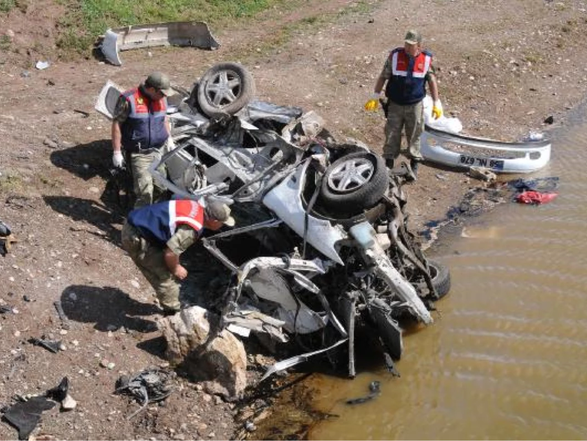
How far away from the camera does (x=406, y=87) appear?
336 inches

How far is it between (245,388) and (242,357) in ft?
0.87

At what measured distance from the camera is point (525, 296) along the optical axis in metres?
7.32

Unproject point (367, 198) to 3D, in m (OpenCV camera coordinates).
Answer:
(0.65, -0.20, 6.21)

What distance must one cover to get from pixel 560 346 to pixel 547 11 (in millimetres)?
11577

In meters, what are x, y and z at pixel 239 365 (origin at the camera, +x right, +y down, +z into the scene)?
(-0.46, 1.25, 6.12)

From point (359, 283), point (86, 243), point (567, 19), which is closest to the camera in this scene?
point (359, 283)

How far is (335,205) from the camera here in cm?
626

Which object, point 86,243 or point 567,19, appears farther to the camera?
point 567,19

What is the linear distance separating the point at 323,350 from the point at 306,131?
2686mm

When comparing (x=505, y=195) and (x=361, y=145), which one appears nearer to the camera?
(x=361, y=145)

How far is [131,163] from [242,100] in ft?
4.98

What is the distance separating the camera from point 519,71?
13.3m

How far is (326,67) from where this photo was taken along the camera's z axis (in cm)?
1271

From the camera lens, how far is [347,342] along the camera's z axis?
21.3 feet

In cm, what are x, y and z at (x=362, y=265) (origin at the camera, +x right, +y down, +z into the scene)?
(61, 39, 624)

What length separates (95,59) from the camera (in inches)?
508

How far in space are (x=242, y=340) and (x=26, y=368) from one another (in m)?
1.86

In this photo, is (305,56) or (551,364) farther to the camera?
(305,56)

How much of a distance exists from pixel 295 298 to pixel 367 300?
63 cm

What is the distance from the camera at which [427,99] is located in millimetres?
10315

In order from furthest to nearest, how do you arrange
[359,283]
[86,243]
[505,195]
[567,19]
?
[567,19] > [505,195] > [86,243] > [359,283]

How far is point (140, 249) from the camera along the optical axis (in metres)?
6.13
